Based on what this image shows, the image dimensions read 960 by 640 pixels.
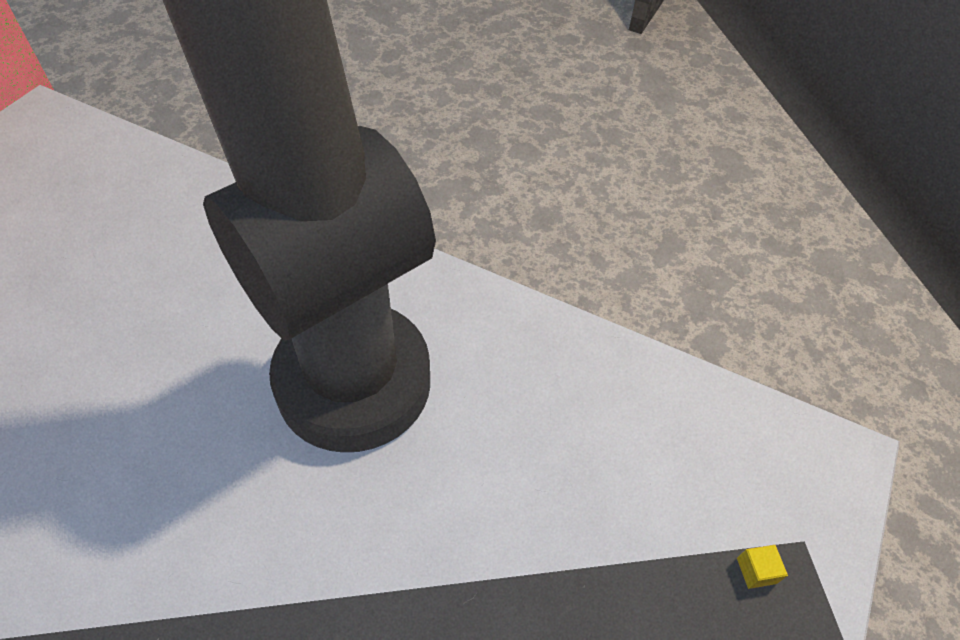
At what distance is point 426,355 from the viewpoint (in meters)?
0.548

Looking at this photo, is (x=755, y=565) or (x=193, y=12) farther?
(x=755, y=565)

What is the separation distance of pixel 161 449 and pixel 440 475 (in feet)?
0.690

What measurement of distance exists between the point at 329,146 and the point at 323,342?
145 mm

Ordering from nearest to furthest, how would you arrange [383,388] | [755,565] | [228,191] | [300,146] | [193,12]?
[193,12] → [300,146] → [228,191] → [755,565] → [383,388]

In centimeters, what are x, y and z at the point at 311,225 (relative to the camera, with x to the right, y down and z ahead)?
(-9.0, -5.0, 37.6)

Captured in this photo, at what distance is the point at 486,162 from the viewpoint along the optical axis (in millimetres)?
1861

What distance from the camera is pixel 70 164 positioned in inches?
27.82

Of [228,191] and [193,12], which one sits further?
[228,191]

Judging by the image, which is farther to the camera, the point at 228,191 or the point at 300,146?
the point at 228,191

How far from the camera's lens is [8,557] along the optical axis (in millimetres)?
481

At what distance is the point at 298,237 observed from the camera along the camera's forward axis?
1.220ft

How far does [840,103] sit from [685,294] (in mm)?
1590

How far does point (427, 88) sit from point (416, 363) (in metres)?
1.654

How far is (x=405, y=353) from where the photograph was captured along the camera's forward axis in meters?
0.546

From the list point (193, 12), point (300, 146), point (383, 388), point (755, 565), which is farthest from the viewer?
point (383, 388)

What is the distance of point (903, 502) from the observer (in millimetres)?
1342

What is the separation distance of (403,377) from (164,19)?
2.137 meters

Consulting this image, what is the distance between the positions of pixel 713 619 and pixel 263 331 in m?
0.407

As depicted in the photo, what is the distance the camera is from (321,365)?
48.2 cm

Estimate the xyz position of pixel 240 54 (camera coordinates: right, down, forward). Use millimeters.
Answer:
(-105, -117, 311)

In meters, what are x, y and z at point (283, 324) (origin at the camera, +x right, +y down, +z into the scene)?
(-0.109, 0.003, 0.394)

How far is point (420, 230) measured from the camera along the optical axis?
1.348 ft
